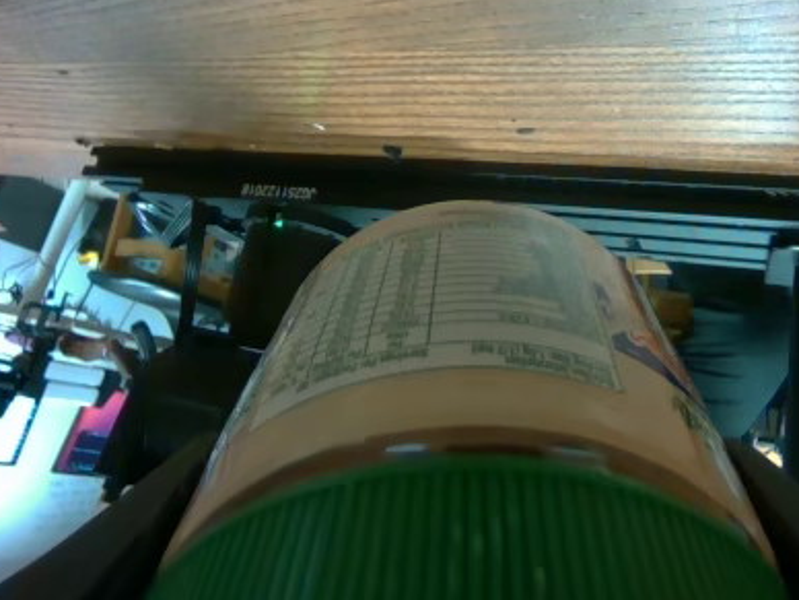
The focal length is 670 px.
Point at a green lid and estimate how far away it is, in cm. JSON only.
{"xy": [439, 526], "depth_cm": 5.5}
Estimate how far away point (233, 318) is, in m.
0.32
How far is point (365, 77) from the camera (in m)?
0.25
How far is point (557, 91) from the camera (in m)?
0.24
